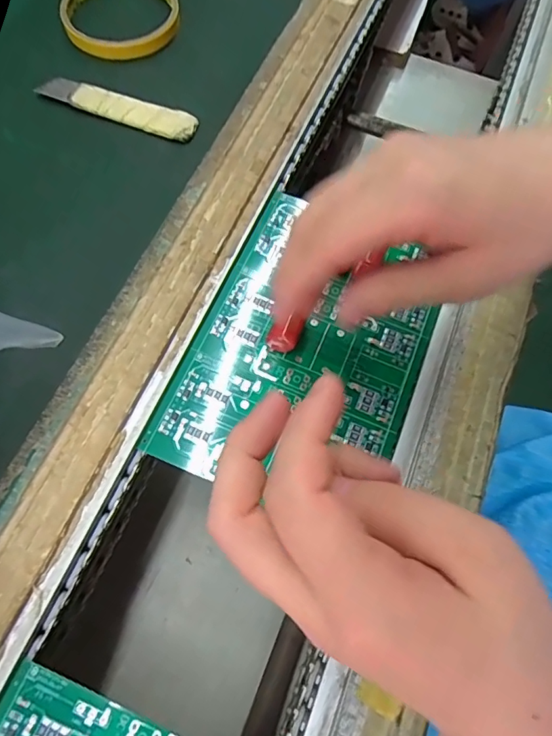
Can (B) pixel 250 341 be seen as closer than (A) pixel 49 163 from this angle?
Yes

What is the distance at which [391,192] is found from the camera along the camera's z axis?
0.172 m

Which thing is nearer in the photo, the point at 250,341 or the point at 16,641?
the point at 16,641

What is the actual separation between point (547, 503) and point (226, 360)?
268 mm

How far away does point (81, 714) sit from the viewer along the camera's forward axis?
0.217 meters

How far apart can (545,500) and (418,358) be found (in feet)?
0.587

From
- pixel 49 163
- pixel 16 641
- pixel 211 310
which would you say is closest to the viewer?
pixel 16 641

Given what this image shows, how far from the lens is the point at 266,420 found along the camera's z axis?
0.162 meters

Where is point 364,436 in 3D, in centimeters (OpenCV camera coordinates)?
(4.8, 3.7, 26.9)

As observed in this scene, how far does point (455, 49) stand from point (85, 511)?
1.501 m

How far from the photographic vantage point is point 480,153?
0.177 meters

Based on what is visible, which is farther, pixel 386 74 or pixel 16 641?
pixel 386 74

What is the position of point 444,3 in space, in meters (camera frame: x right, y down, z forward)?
(0.450, -0.975, 1.316)

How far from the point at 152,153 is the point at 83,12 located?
0.150m

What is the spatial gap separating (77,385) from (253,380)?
0.092 m

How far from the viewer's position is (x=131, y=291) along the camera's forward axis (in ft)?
0.922

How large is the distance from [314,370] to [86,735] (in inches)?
7.75

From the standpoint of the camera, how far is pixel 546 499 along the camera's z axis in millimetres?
372

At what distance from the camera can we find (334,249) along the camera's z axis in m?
0.183

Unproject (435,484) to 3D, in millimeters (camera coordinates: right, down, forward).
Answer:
(80, 58, 251)

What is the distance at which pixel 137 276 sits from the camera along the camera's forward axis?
0.285 m

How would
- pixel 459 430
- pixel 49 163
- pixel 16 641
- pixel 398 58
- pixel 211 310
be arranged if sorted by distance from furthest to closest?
1. pixel 398 58
2. pixel 49 163
3. pixel 211 310
4. pixel 459 430
5. pixel 16 641

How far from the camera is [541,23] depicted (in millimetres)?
387
